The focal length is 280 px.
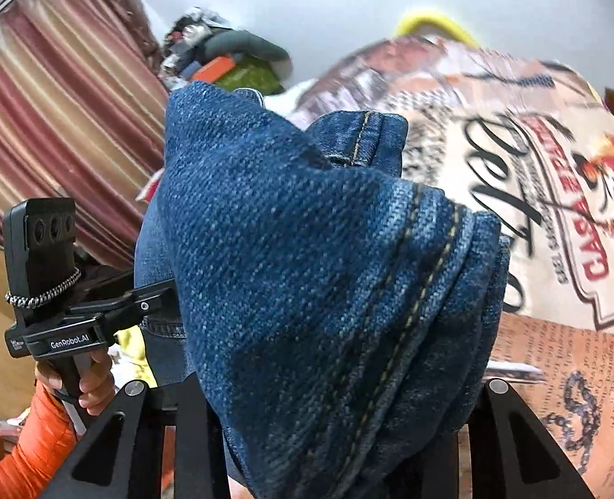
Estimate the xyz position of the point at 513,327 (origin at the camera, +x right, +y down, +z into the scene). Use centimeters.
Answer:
(18.1, 7.0, 18.5)

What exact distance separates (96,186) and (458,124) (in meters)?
1.821

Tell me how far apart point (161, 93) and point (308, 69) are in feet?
3.215

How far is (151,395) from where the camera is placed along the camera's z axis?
68 millimetres

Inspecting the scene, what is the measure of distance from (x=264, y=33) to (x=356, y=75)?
1.248 m

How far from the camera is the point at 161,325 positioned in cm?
17.8

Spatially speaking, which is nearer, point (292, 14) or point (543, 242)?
point (543, 242)

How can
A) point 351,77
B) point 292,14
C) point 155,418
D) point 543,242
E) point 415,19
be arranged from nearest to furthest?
point 155,418 < point 543,242 < point 351,77 < point 415,19 < point 292,14

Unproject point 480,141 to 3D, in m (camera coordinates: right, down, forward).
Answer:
(0.216, -0.134, 0.274)

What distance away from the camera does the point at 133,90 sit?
130.6 centimetres

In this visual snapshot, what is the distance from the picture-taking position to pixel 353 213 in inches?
2.00

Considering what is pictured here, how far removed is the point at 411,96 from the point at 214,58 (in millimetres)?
1335

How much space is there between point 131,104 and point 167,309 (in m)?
1.855

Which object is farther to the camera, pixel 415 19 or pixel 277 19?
pixel 277 19

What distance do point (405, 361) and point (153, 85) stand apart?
2012mm

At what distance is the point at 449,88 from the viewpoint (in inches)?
15.25

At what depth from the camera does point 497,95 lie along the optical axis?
13.26 inches

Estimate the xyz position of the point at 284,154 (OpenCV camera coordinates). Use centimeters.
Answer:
(-0.5, -1.9, 5.4)

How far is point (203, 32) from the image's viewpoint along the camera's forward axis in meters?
1.175

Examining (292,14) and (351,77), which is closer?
(351,77)

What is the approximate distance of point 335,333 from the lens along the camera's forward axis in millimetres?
49

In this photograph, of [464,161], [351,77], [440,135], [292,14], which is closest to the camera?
[464,161]

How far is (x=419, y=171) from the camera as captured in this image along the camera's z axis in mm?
316
